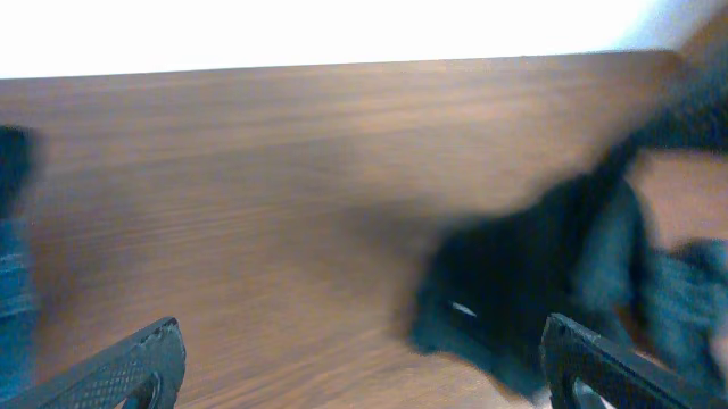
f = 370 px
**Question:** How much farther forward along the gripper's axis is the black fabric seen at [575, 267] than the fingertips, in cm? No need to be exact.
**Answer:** Around 14 cm forward.

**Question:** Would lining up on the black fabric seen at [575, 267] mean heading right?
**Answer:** yes

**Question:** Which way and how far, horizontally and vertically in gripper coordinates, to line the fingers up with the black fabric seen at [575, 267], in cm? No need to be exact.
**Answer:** You'd move 15 cm right and 8 cm down.

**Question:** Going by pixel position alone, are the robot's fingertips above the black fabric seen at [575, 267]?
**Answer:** No.

